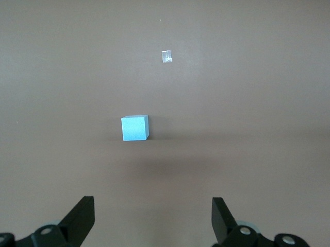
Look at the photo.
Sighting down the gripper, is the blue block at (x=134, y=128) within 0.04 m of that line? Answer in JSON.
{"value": false}
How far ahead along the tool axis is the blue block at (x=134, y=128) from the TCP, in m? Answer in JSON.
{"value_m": 0.358}
